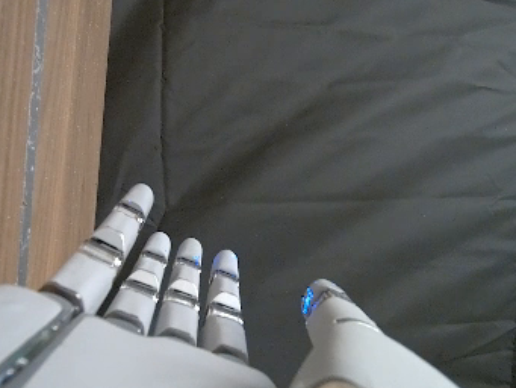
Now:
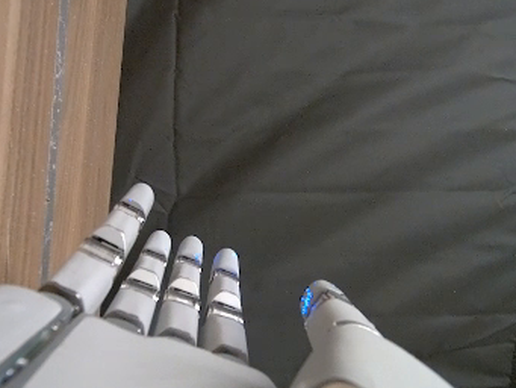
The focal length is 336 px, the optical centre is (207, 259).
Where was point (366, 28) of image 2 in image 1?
[351, 38]
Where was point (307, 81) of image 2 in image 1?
[295, 90]
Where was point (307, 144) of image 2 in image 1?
[298, 153]
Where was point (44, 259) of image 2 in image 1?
[21, 269]
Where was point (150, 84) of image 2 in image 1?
[136, 94]
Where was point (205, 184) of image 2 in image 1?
[194, 194]
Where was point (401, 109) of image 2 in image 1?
[389, 118]
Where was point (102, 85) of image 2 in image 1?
[86, 91]
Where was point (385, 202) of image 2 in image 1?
[377, 209]
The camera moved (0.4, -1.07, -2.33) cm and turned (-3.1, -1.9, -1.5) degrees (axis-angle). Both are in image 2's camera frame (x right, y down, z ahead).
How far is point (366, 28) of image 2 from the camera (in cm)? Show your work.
In image 1: (351, 38)
Lens distortion: small, but non-square pixels can throw off triangulation
Depth ≈ 59.4 cm
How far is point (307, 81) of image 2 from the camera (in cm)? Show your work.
In image 1: (295, 90)
Lens distortion: small, but non-square pixels can throw off triangulation
Depth ≈ 59.1 cm
